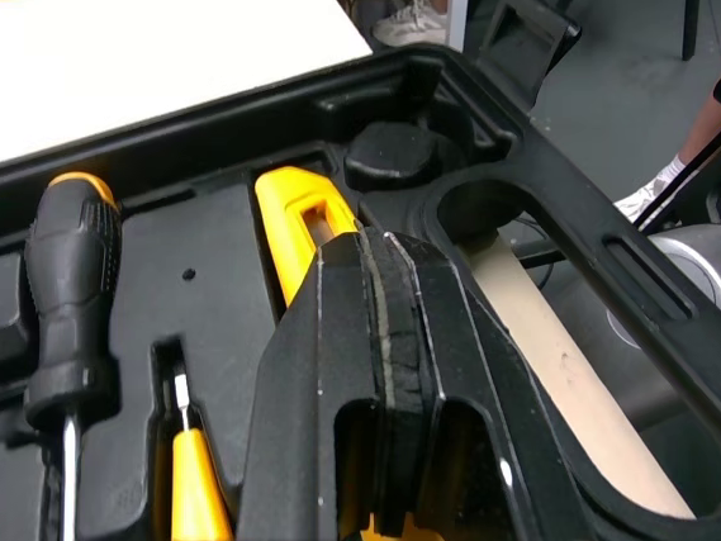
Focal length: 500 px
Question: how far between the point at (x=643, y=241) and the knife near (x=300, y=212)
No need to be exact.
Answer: roughly 8 cm

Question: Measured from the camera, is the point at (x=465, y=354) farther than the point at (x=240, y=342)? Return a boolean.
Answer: false

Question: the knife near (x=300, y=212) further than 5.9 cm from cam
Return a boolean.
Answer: true

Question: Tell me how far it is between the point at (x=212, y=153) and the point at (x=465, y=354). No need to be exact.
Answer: roughly 13 cm

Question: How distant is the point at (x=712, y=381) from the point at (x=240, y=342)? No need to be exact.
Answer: roughly 9 cm

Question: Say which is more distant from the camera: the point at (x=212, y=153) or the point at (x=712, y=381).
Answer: the point at (x=212, y=153)

